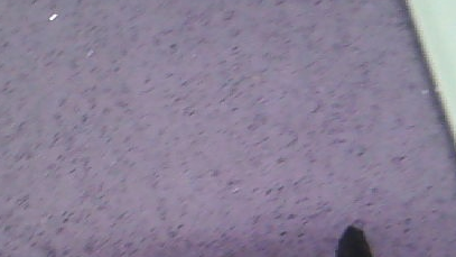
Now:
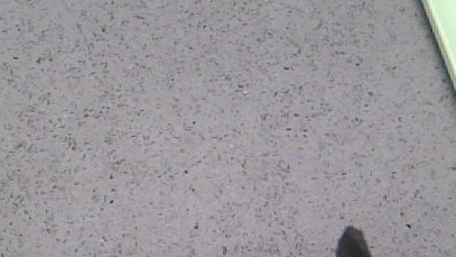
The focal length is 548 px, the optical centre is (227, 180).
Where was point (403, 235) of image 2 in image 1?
out of view
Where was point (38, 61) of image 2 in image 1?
[16, 158]
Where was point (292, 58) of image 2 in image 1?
[288, 149]
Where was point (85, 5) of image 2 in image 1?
[67, 89]
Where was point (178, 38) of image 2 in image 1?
[164, 127]
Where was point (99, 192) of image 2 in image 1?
out of view
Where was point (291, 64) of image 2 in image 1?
[286, 156]
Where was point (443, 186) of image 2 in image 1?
out of view
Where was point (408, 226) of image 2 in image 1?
out of view
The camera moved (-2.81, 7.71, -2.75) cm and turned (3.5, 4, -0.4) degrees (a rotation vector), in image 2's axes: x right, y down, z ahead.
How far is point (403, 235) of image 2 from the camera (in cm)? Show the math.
Same point in image 1: out of view, so can't triangulate
Depth by eye: about 29.3 cm
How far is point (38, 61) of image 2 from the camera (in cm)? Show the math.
Same point in image 1: (16, 158)
Lens distortion: small
With the camera's turn undone = (16, 158) rotated by (-3.5, -4, 0.4) degrees = (-29, 190)
Disparity in y = 190 - 61 = 129 px
Pixels from centre = 190 - 180 = 10 px
Depth = (focal length * move down - pixels from centre * move ahead) / disparity = (548 * 7.71 - 10 * (-2.75)) / 129 = (4225.08 - (-27.5)) / 129 = 4252.58 / 129 = 33.0 cm
